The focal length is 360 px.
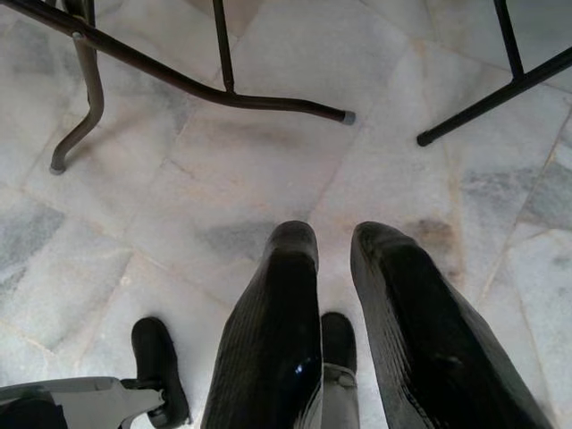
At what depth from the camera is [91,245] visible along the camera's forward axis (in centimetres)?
72.5

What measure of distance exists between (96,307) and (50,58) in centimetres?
59.7

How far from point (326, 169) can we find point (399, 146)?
0.477 ft

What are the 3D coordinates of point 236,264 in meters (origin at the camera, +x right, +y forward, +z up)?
(-0.095, 0.676, -0.097)

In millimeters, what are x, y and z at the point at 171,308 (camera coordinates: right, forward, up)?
(-217, 676, -181)

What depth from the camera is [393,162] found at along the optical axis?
2.239ft

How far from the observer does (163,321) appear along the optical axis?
67.4 cm

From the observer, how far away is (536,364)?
1.966ft

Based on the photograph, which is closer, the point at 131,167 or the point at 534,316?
the point at 534,316

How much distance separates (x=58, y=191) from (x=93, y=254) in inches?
6.54

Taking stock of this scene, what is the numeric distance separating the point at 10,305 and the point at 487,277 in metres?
0.919

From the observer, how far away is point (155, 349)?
0.629 meters

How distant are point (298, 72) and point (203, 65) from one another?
20.8 centimetres

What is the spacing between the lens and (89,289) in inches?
27.86

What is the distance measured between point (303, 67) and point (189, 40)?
0.270 m

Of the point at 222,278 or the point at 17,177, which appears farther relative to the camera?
the point at 17,177

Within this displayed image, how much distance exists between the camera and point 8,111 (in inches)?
32.73

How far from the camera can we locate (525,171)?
0.652 meters

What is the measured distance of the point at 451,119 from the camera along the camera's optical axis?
0.632 metres

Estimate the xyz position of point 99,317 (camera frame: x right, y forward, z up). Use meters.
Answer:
(-0.361, 0.693, -0.203)
